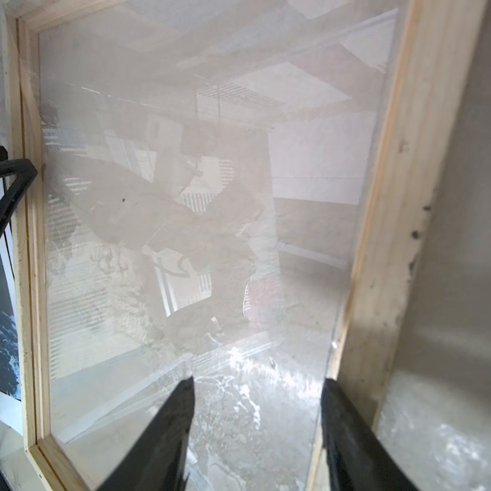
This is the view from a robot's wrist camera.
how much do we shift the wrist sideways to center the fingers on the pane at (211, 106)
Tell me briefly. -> It comes to 21 millimeters left.
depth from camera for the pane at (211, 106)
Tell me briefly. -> Approximately 139 millimeters.
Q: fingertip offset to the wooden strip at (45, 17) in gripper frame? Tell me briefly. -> 165 millimeters left, 139 millimeters up and 211 millimeters forward, gripper frame.
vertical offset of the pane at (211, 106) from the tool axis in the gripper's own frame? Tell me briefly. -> The pane at (211, 106) is 82 millimeters up.
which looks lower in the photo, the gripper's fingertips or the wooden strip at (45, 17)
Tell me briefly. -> In the photo, the gripper's fingertips appear lower than the wooden strip at (45, 17).
